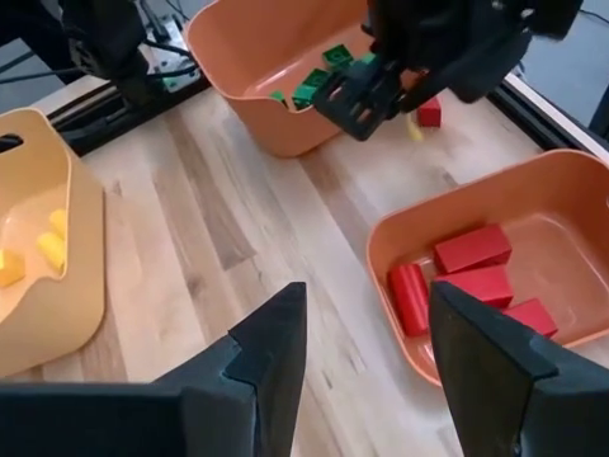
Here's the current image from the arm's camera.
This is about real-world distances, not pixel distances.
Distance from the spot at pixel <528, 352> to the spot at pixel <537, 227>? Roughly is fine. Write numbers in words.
thirty-six centimetres
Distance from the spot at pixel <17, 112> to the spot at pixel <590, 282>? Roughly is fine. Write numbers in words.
sixty-two centimetres
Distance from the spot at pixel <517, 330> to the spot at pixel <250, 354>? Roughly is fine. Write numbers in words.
five centimetres
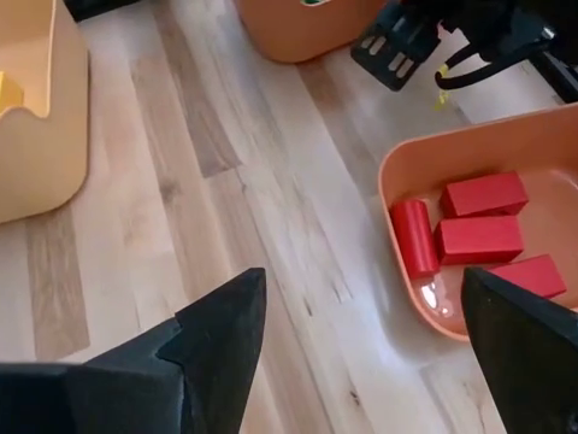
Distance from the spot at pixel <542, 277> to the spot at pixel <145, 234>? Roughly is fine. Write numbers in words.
thirty-four centimetres
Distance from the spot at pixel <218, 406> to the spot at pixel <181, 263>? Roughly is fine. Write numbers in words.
thirty centimetres
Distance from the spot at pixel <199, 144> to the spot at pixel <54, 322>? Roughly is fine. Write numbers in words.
twenty-one centimetres
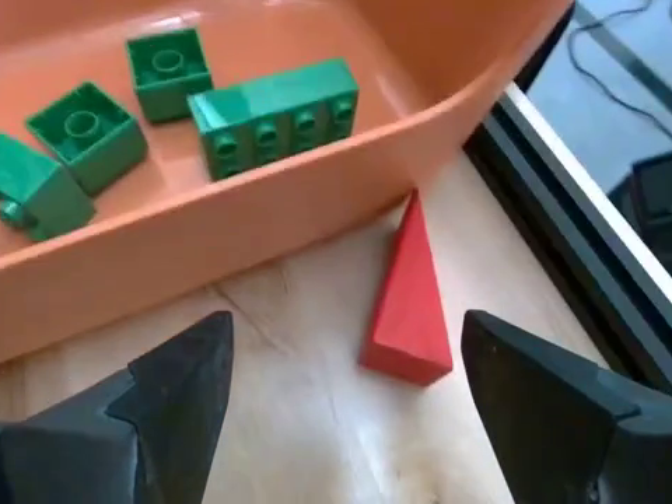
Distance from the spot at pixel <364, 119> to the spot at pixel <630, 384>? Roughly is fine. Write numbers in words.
sixteen centimetres
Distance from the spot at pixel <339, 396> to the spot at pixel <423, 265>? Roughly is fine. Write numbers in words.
five centimetres
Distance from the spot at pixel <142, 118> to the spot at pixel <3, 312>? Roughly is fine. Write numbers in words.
twelve centimetres
